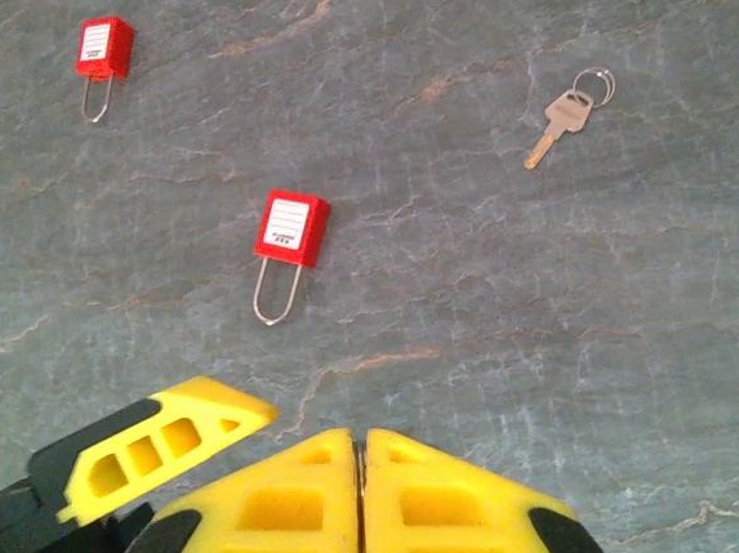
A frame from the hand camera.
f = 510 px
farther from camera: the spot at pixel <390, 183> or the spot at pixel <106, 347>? spot at pixel <106, 347>
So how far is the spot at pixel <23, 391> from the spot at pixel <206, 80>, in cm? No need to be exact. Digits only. 30
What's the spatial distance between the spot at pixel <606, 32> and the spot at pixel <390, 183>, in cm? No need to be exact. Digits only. 16
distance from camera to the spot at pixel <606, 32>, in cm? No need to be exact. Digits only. 29
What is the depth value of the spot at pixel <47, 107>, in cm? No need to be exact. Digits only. 45
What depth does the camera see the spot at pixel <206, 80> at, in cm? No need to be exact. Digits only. 39
